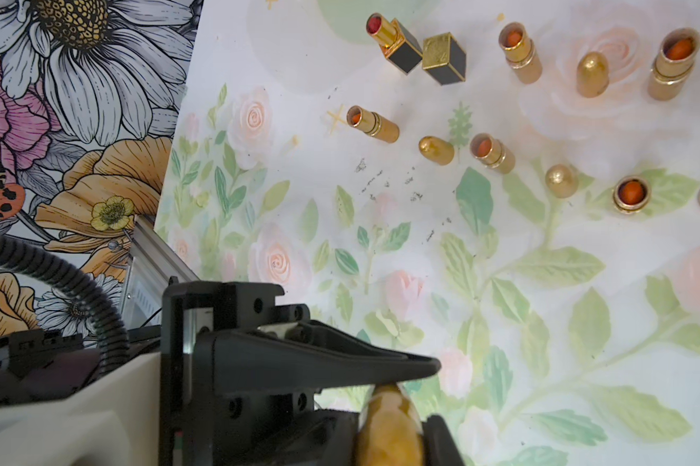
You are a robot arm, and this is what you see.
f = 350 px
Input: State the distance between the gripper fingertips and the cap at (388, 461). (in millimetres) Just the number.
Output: 13
